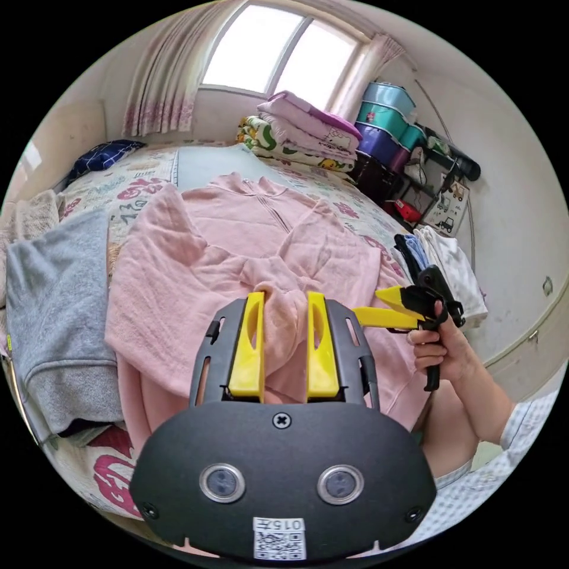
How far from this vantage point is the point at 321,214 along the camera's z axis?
0.688 m

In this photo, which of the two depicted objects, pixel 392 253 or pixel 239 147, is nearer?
pixel 392 253

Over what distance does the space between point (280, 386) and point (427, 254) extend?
91.4 cm

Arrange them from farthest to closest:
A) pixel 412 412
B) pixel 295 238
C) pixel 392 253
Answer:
pixel 392 253 > pixel 295 238 > pixel 412 412

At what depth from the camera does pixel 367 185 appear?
206.2 cm

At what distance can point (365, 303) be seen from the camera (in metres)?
0.442

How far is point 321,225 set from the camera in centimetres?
63.1

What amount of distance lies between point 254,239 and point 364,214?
102.4 cm

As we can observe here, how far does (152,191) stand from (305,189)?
88.8 centimetres

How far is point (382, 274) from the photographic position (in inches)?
22.12

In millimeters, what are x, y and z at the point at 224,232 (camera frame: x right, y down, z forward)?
(-174, -166, 437)

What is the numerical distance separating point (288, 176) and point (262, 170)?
20.8 cm

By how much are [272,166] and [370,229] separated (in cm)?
97.4

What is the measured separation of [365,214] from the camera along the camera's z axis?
1.111m

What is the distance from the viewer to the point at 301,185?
1021 millimetres

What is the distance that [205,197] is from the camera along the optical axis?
1.706ft

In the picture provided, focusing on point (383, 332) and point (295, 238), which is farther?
point (295, 238)

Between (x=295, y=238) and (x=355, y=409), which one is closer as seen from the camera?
(x=355, y=409)

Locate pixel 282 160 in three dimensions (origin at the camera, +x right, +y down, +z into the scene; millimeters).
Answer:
(-36, -1300, 1380)

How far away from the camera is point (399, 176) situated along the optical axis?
2.018 meters

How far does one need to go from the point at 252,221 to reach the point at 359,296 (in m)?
0.402

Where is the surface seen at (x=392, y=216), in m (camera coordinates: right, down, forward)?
(1.647, -1.150, 2.141)

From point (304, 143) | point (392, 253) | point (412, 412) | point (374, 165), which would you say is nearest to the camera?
point (412, 412)
